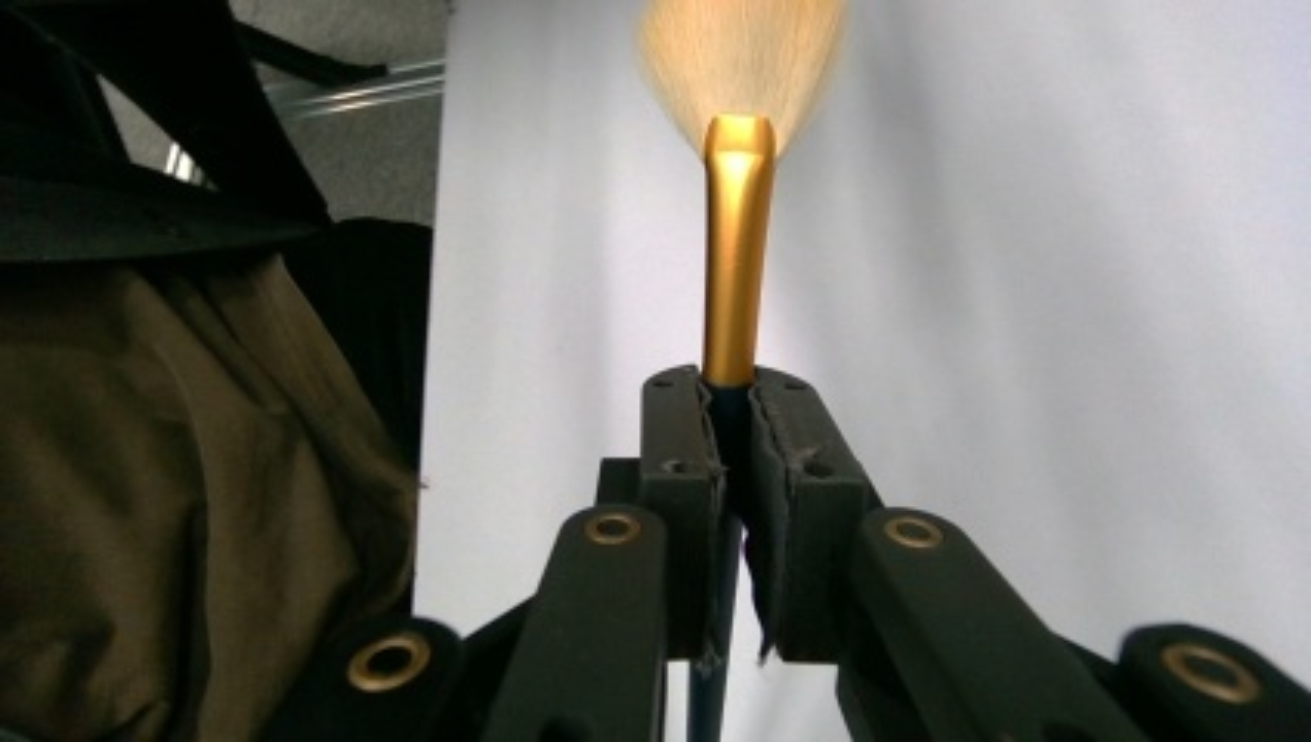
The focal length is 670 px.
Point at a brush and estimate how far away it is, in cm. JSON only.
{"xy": [740, 54], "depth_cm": 8.6}
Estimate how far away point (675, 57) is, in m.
0.09
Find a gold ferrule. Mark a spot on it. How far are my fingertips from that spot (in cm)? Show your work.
Where the fingertips would meet: at (708, 410), depth ≈ 11.2 cm
Gold ferrule: at (740, 137), depth ≈ 8.4 cm
Forward = object depth - fingertip depth = 8.4 - 11.2 = -2.8 cm
Right of the fingertips ≈ 0.2 cm
Down from the fingertips ≈ -3.6 cm
Total distance = sqrt(forward^2 + right^2 + down^2) = sqrt((-2.8)^2 + 0.2^2 + (-3.6)^2) = 4.6 cm
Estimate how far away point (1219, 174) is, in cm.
19.7
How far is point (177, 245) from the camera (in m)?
0.32
